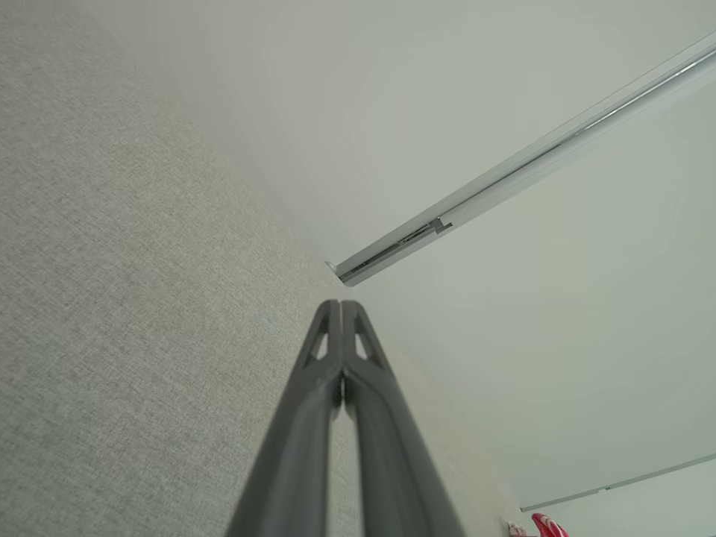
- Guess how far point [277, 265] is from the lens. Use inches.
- About 14.1 in.
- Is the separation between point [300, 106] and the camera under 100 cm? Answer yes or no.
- Yes.
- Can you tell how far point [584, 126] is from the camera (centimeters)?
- About 67.2 cm.
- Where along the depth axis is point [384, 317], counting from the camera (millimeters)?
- About 884 mm.
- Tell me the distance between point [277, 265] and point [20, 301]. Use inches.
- About 8.5 in.
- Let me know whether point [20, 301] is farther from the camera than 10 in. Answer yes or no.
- No.
